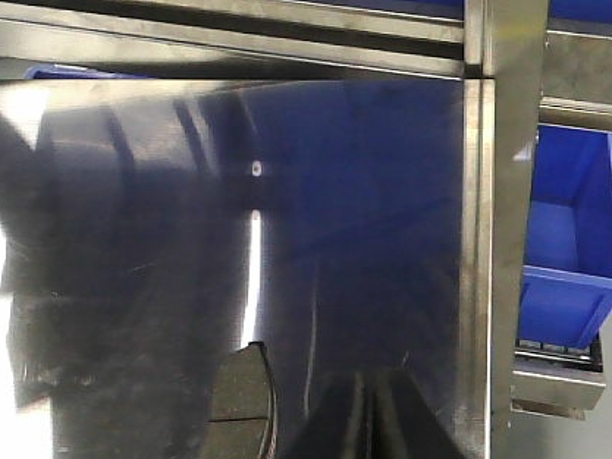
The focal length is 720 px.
**Question:** How far is point (225, 27) beyond point (204, 393) as seen from the camera? Measure in cm. Answer in JSON.
**Answer:** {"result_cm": 25.1}

**Question:** How far is point (401, 125) beyond point (43, 343) as seen from the camera? Measure in cm. Answer in JSON.
**Answer:** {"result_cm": 10.5}

**Question:** How far is point (24, 16) beyond point (68, 192) as seen from the camera? Measure in cm. Answer in JSON.
**Answer:** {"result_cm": 10.9}

**Question:** Need depth of point (135, 107) from the camera. Measure in cm. Answer in JSON.
**Answer:** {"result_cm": 63.9}

